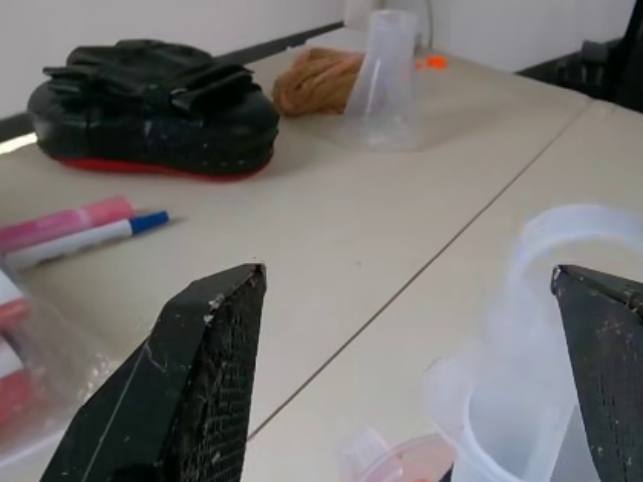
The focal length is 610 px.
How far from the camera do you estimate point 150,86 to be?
0.517 meters

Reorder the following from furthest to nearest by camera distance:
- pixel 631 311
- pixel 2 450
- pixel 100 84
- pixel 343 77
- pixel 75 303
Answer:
pixel 343 77 → pixel 100 84 → pixel 75 303 → pixel 2 450 → pixel 631 311

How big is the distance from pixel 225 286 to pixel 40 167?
1.661ft

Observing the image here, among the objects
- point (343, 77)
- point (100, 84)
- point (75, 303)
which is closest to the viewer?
point (75, 303)

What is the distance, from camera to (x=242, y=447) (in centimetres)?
8.8

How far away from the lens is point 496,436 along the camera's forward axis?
0.132 metres

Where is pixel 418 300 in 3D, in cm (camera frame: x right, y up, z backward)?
(6.9, -4.3, -42.7)

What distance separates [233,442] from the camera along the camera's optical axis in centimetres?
8.3

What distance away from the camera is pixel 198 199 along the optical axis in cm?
51.0

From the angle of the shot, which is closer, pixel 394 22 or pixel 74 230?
pixel 74 230

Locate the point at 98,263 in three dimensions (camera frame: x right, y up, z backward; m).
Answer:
(-0.157, -0.016, -0.433)

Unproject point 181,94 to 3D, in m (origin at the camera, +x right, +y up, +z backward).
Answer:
(-0.114, 0.120, -0.496)

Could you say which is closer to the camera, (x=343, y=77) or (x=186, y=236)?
(x=186, y=236)

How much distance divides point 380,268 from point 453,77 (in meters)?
0.450

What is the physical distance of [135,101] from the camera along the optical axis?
515mm

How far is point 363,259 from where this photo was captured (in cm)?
46.3

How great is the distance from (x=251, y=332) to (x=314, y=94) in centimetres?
56.8

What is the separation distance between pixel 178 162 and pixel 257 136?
72 millimetres

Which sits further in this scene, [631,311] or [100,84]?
[100,84]

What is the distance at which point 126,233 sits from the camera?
0.458m

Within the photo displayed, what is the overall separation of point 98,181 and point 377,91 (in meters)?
0.270

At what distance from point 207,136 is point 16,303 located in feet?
0.733

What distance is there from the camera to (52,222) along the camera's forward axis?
0.452 meters
